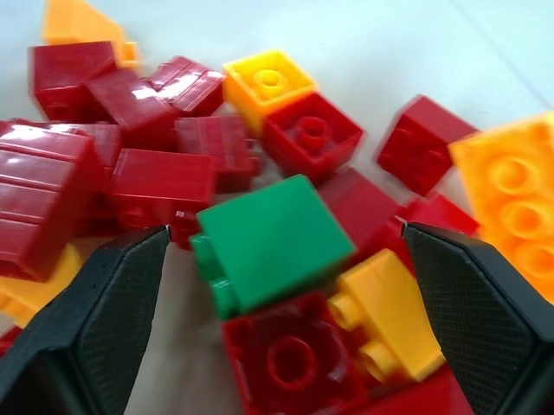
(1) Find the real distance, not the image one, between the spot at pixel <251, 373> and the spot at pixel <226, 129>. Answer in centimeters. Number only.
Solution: 9
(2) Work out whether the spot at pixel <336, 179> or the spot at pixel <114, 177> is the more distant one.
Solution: spot at pixel <336, 179>
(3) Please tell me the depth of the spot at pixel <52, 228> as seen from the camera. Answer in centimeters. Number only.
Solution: 9
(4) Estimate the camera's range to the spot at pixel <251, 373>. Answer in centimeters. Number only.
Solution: 9
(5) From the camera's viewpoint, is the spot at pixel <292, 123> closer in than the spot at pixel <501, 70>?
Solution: Yes
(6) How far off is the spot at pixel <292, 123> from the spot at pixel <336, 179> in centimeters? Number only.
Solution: 3
